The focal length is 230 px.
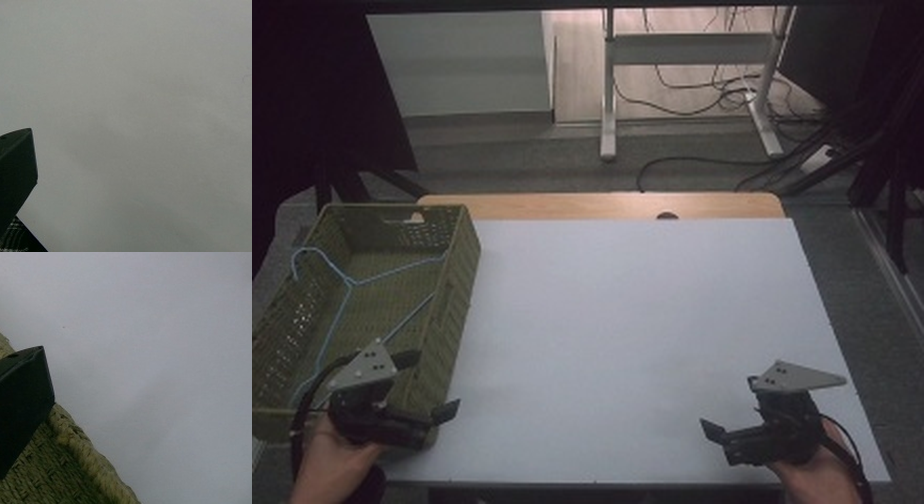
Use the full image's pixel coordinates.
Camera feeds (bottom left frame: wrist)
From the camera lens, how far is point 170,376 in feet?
0.80

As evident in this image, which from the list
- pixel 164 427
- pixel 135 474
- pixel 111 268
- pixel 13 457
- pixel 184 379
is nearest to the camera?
pixel 13 457

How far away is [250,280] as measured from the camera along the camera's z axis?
0.33 metres

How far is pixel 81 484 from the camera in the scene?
0.619ft

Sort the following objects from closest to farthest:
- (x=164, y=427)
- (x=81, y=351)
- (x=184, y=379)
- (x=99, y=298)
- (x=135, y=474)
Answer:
(x=135, y=474) → (x=164, y=427) → (x=184, y=379) → (x=81, y=351) → (x=99, y=298)

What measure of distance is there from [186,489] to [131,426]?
7.1 cm

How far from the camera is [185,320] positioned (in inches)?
11.37

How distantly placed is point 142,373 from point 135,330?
62 millimetres

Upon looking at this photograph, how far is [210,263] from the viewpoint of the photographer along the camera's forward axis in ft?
1.17

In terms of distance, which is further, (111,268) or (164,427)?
(111,268)

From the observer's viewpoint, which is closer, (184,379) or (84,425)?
(84,425)

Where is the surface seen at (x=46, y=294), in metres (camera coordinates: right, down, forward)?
(-0.103, -0.110, 0.319)

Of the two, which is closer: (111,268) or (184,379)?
(184,379)

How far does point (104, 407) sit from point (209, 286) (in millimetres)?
238

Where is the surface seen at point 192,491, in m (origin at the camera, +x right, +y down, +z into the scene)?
(0.054, 0.093, 0.183)

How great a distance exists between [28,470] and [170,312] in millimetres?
233

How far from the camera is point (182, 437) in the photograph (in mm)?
208

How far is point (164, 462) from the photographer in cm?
19.6

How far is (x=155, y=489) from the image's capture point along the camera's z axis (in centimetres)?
18.5

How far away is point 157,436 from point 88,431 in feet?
0.20

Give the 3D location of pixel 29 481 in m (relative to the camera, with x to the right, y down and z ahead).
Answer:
(-0.075, 0.081, 0.192)

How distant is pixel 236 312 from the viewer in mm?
297

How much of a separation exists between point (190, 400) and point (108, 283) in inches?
8.12
